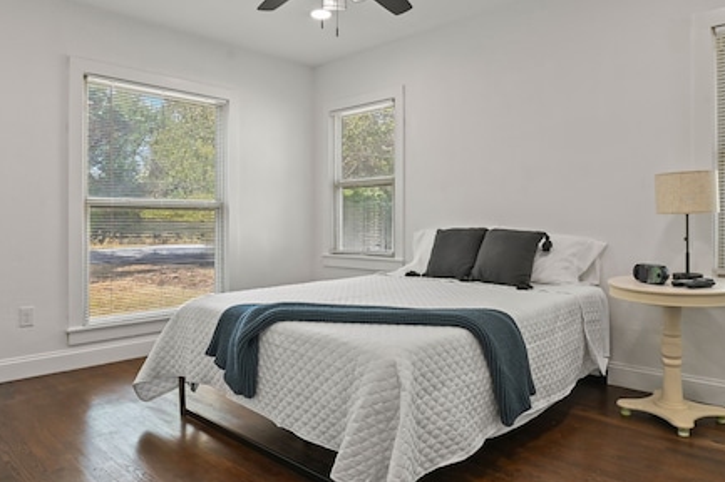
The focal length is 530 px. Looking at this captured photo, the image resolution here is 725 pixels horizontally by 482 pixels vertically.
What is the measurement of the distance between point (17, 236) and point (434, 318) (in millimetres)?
3003

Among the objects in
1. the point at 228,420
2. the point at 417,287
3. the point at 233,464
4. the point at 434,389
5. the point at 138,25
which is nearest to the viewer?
the point at 434,389

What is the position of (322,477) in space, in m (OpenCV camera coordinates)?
(-0.16, 0.94, 2.14)

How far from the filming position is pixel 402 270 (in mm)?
4090

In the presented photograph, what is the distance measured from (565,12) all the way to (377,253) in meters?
2.50

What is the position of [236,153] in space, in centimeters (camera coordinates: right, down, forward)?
(-115, -81, 479)

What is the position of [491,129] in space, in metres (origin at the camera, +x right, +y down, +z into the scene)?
(0.98, -0.85, 4.00)

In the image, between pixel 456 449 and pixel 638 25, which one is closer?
pixel 456 449

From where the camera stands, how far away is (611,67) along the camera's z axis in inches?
134

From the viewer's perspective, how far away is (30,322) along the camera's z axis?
3644mm

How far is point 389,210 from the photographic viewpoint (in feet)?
15.9

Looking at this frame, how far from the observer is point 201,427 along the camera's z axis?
274cm

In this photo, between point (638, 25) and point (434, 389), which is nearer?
point (434, 389)

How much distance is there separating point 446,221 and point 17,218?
3.11m

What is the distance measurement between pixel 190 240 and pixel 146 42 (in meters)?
1.64

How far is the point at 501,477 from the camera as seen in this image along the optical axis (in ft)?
7.31

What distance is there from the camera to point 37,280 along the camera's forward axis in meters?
3.67

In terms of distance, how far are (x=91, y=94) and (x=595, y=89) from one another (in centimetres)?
361

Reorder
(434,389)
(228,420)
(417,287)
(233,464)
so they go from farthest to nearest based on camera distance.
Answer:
1. (417,287)
2. (228,420)
3. (233,464)
4. (434,389)

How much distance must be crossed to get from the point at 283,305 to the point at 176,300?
2.35 meters

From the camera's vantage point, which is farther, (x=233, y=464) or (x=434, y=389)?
(x=233, y=464)

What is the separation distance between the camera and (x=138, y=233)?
4230 millimetres

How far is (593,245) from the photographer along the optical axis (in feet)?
11.3
